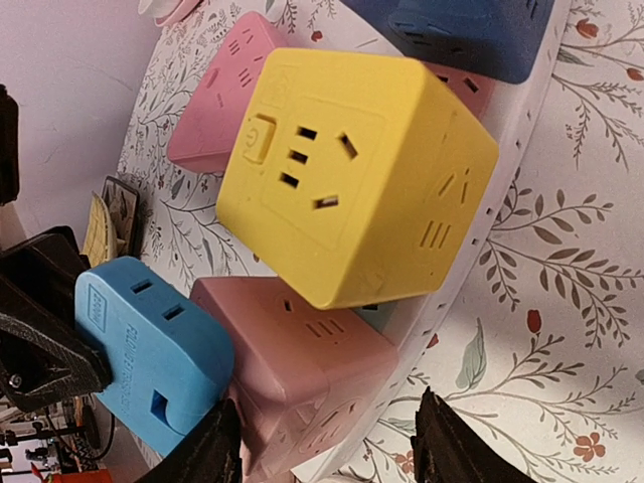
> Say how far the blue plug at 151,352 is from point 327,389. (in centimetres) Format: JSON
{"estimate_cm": 5.2}
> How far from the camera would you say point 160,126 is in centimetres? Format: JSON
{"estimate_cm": 38.6}
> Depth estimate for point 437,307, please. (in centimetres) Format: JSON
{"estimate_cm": 12.8}
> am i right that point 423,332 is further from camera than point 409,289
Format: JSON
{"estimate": true}
